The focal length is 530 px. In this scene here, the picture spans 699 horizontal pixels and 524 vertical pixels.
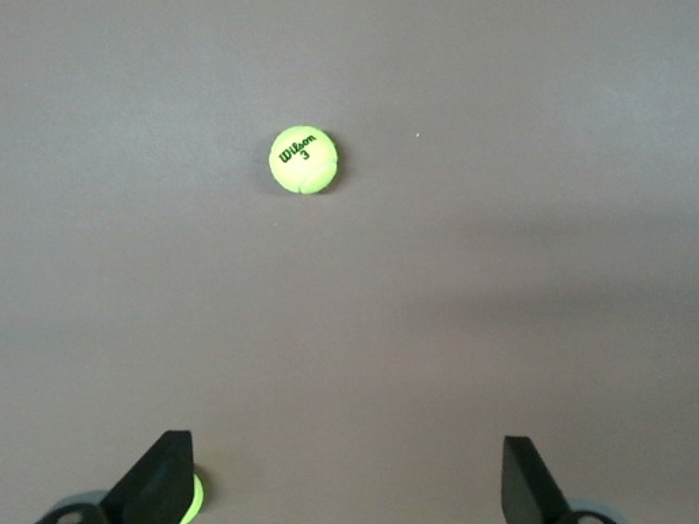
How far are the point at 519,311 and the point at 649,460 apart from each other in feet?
0.83

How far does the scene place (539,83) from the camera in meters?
0.55

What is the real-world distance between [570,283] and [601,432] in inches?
7.47

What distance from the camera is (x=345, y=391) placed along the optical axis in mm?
620

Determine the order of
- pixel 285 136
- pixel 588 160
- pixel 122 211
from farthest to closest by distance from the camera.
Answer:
pixel 122 211
pixel 588 160
pixel 285 136

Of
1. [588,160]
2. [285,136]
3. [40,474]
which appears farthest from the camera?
[40,474]

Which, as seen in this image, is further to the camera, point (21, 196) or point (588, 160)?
point (21, 196)

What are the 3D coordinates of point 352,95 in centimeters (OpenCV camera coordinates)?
(0.3, -17.7, 56.3)

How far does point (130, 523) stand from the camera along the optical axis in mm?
119

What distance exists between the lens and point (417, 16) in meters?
0.55

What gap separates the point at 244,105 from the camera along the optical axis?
0.57 m

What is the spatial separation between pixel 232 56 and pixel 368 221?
0.743 feet

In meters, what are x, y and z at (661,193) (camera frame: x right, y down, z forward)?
(0.345, -0.076, 0.559)

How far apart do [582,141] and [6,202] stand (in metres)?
0.64

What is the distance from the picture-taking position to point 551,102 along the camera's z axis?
1.807 feet

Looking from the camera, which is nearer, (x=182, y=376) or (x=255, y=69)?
(x=255, y=69)

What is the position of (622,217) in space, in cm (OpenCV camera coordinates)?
(30.4, -4.9, 56.6)

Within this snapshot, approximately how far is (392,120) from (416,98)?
0.03 metres

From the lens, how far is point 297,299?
0.60m

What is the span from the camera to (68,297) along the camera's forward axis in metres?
0.62

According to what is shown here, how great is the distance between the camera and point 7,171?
0.60 m

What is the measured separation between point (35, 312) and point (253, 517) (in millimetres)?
356
